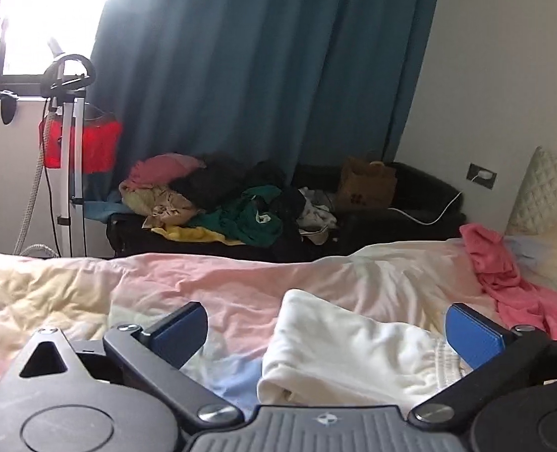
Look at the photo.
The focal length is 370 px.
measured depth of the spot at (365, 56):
185 cm
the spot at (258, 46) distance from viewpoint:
171 cm
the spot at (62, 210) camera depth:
123 cm
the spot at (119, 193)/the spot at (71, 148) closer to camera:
The spot at (71, 148)
